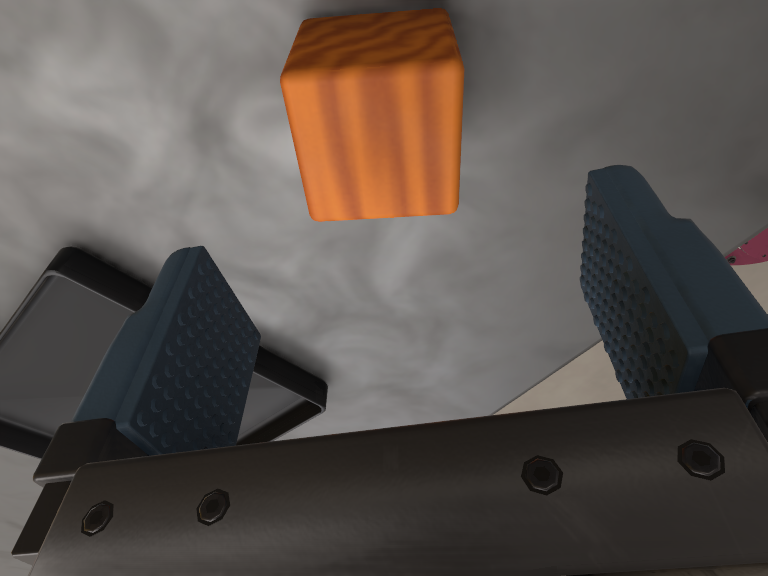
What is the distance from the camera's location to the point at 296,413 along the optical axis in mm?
387

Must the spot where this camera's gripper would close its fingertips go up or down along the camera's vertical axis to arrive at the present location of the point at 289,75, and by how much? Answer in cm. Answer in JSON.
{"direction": "up", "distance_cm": 6.2}

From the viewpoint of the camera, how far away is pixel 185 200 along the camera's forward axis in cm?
26.0

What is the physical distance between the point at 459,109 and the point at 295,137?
57mm

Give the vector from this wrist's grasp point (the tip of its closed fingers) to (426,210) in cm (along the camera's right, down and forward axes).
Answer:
(1.3, -2.4, 5.9)

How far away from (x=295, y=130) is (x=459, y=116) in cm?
5.6

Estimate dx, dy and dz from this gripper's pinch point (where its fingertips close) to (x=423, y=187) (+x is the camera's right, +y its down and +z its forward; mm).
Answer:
(11, -32, 52)

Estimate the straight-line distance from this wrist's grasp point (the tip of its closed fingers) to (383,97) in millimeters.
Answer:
63

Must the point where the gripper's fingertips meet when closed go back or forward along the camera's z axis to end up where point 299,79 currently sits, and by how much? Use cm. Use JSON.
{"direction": "forward", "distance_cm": 2.5}

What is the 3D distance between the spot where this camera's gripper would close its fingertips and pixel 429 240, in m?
0.150

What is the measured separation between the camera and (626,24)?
198mm

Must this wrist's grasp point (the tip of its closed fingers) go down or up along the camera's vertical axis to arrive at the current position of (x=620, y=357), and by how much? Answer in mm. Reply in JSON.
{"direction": "down", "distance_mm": 21}

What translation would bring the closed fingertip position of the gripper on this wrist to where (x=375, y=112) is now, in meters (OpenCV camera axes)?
(-0.007, -0.052, 0.032)

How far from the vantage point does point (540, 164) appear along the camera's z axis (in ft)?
0.800

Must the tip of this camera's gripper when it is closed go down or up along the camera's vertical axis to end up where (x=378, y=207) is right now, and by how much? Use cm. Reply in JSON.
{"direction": "up", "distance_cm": 2.5}

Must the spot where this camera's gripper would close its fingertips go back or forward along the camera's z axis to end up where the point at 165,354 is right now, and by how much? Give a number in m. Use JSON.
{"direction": "back", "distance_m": 0.028}

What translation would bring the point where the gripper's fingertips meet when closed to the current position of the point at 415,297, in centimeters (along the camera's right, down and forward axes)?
(1.6, 1.2, 18.0)

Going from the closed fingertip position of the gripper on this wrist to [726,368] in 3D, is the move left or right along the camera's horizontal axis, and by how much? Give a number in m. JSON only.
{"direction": "right", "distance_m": 0.045}

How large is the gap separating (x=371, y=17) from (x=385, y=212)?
75mm

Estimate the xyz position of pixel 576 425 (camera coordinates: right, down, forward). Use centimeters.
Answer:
(2.5, 1.8, 6.2)
